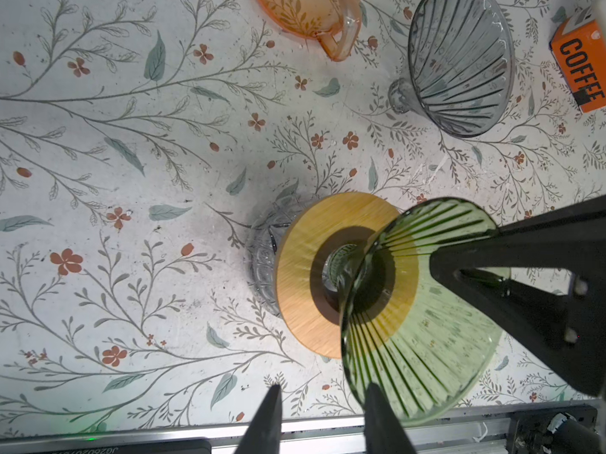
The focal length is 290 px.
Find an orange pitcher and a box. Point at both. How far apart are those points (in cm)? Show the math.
Orange pitcher: at (315, 9), depth ≈ 26.2 cm
Box: at (576, 44), depth ≈ 35.7 cm
Offset across the image ≈ 32.3 cm
Depth offset = 35.7 − 26.2 = 9.5 cm
Total distance = √(offset across the image² + depth offset²) = √(32.3² + 9.5²) = 33.7 cm
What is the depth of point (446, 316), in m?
0.169
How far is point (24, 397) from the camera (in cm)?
21.4
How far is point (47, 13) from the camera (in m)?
0.200
